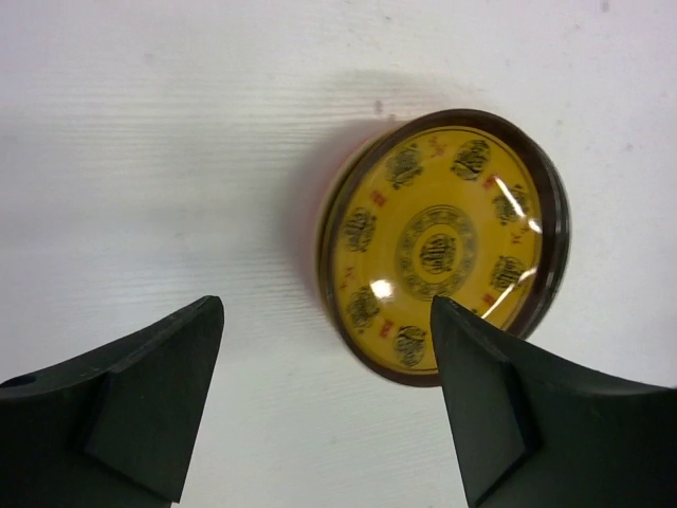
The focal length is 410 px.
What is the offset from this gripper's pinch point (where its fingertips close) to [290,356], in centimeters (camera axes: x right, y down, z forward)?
(-2.7, 4.6, 11.6)

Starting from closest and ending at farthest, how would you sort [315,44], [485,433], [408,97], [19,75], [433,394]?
[485,433] < [19,75] < [315,44] < [408,97] < [433,394]

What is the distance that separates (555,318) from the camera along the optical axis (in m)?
0.337

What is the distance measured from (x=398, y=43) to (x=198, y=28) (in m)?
0.110

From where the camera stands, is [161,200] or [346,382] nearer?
[161,200]

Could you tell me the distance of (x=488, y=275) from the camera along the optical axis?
0.798 ft

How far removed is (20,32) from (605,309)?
17.08 inches

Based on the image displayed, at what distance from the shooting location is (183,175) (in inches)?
8.61

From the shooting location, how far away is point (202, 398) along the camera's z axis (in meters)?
0.129

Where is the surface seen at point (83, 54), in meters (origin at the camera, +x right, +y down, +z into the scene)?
(-0.121, -0.096, 0.192)

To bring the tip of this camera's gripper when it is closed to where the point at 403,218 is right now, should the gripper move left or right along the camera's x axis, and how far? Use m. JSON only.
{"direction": "right", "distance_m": 0.038}

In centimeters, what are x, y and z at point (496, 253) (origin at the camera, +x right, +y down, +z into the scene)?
(9.1, -0.4, 24.1)

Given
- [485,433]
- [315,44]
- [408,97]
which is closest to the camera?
[485,433]

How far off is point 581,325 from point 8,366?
402 millimetres

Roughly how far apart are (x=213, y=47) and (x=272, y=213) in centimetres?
9.1

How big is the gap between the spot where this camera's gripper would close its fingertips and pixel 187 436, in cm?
6.1

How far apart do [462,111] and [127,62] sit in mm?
167

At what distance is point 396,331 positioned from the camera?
0.228m

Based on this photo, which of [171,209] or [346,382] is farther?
[346,382]

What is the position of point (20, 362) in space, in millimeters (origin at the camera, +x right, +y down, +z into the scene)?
(-169, 54, 216)

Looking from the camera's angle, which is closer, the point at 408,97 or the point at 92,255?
the point at 92,255

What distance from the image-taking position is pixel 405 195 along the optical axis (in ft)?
0.700

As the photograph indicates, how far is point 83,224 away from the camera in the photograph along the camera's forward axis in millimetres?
209

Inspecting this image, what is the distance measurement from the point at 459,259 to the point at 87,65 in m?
0.212

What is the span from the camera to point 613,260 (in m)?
0.342

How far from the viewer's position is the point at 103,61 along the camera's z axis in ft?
0.639

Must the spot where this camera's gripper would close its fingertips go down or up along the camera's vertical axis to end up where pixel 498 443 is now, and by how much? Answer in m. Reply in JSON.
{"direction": "down", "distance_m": 0.022}
